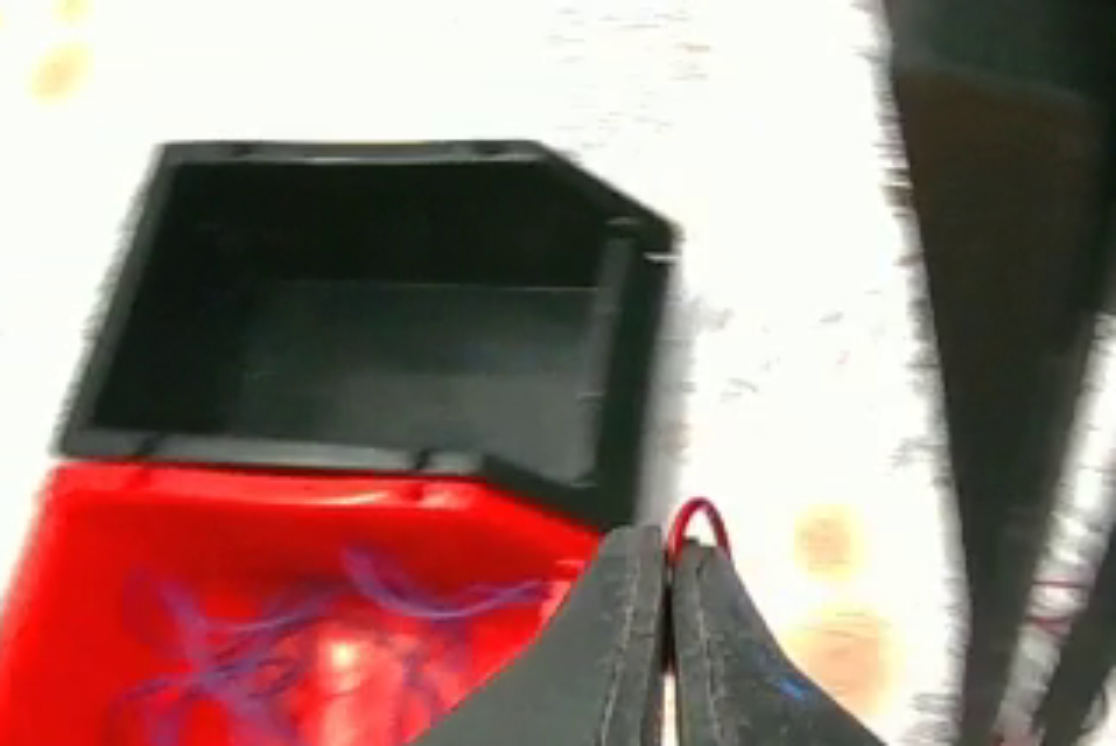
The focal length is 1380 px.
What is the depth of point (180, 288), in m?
0.475
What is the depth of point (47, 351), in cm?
54.0
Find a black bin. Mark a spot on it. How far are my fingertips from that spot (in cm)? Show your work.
Where the fingertips would meet: pixel (669, 571), depth: about 14.9 cm
Black bin: pixel (435, 306), depth: about 51.9 cm
Forward = object depth - fingertip depth = 51.9 - 14.9 = 37.0 cm
Right of the fingertips: about -9.2 cm
Down from the fingertips: about -5.5 cm
Total distance = sqrt(forward^2 + right^2 + down^2) = sqrt(37.0^2 + (-9.2)^2 + (-5.5)^2) = 38.5 cm
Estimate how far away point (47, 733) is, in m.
0.409
